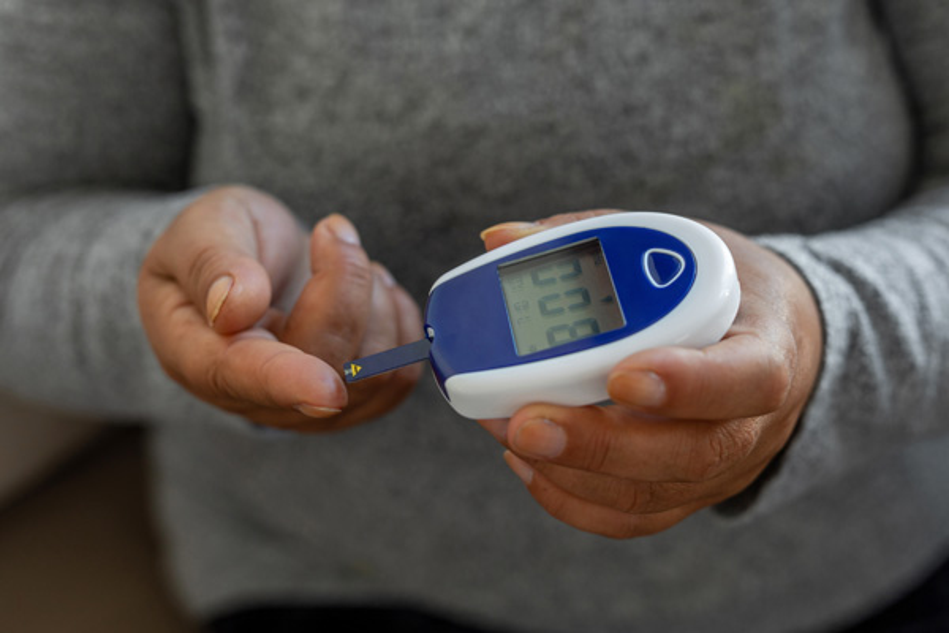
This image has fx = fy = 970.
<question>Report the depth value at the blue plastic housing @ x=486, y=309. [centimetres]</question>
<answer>Approximately 27.8 centimetres</answer>
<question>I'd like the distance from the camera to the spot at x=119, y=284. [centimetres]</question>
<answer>Approximately 34.5 centimetres</answer>
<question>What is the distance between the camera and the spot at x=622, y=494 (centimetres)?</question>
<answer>Approximately 26.4 centimetres</answer>
